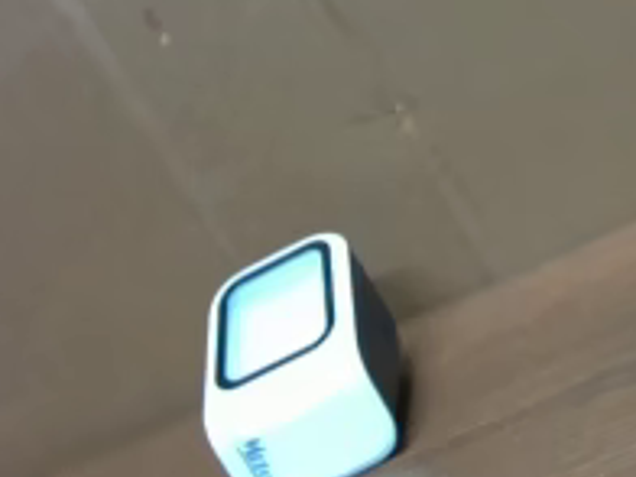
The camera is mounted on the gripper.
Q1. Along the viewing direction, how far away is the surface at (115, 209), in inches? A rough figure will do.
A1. 29

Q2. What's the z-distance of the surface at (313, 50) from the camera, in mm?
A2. 646

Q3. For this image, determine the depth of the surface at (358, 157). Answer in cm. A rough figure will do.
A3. 67

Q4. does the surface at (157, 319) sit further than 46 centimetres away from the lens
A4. Yes

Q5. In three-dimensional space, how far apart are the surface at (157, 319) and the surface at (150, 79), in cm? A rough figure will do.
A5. 17

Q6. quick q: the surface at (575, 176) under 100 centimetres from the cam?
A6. Yes

